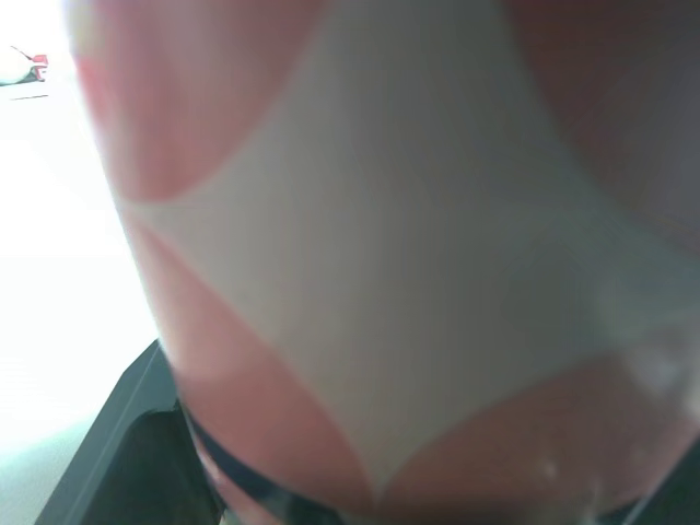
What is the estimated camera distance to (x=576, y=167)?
0.046 m

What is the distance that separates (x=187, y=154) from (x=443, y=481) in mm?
57

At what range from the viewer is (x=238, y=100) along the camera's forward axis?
0.155ft

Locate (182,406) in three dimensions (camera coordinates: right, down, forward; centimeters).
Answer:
(-2.5, 2.2, 6.5)

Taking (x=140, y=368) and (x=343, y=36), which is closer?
(x=343, y=36)

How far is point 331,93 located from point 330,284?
22 mm

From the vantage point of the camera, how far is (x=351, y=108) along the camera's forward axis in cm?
4.5

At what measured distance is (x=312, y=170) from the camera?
4.8cm

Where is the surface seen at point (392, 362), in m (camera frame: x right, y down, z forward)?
(0.006, 0.013, 0.056)

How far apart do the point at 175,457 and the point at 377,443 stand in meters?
0.031

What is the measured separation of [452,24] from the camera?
0.133ft

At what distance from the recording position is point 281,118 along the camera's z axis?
47mm

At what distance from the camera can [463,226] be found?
0.048 m

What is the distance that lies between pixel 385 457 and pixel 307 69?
0.052m

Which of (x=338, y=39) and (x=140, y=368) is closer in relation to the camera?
(x=338, y=39)

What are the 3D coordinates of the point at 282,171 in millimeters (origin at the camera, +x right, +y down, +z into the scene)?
(-8, -10, 49)

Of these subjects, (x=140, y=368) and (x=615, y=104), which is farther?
(x=140, y=368)

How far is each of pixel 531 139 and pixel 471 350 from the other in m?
0.026

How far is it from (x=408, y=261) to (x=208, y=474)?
4.8 centimetres

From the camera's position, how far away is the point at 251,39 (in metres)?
0.044

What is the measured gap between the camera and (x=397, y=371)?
5.6 cm
